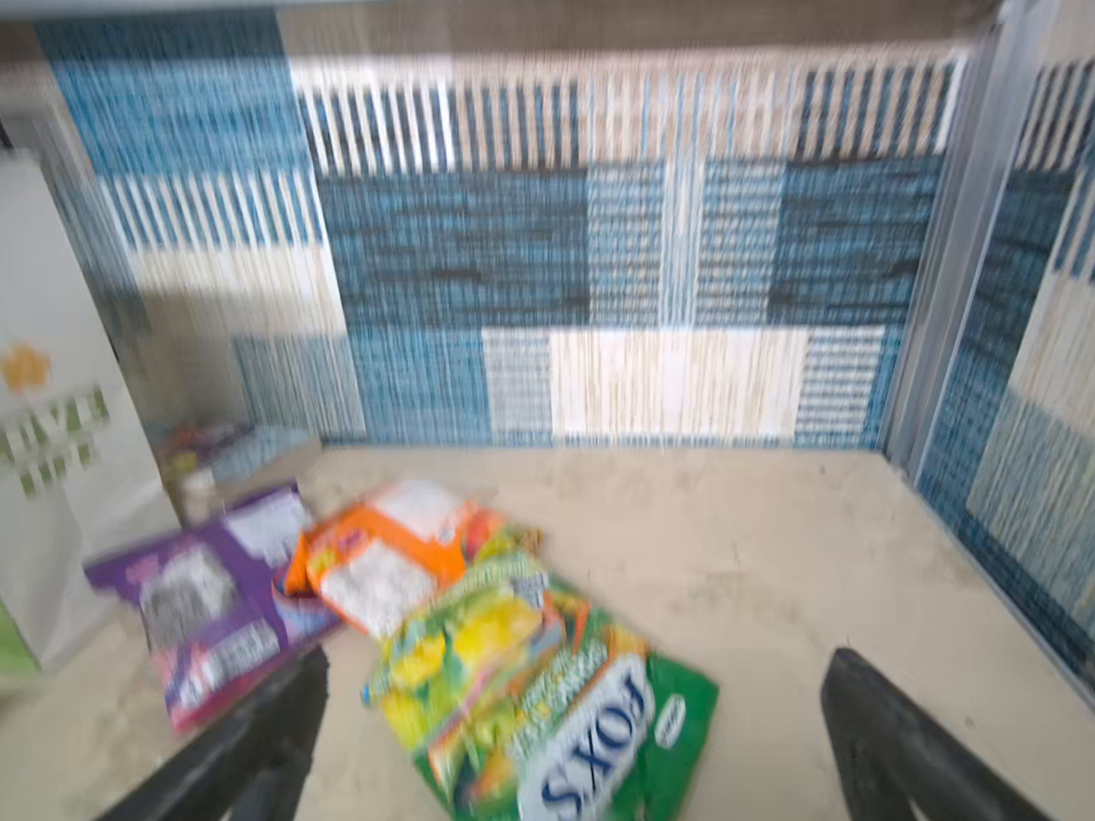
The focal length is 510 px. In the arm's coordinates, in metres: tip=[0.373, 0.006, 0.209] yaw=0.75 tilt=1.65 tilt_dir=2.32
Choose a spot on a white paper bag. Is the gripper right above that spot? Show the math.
White paper bag: at (10, 474)
Going straight down, the gripper lands: below the image
Error right in the image ≈ -0.327 m
Error up in the image ≈ 0.189 m
Image right, in the arm's axes = (cos(yaw), sin(yaw)) = (cos(0.75), sin(0.75)) = (0.732, 0.682)
Image up, in the arm's axes = (-sin(yaw), cos(yaw)) = (-0.682, 0.732)
Move = error right * image right + error up * image up = -0.327 * (0.732, 0.682) + 0.189 * (-0.682, 0.732) = (-0.368, -0.085) m
New position = tip + move = (0.373, 0.006) + (-0.368, -0.085) = (0.005, -0.079) m
Distance to move = sqrt((-0.368)^2 + (-0.085)^2) = 0.378 m
Lined up (within 0.02 m)? 0.378 >= 0.02, so no
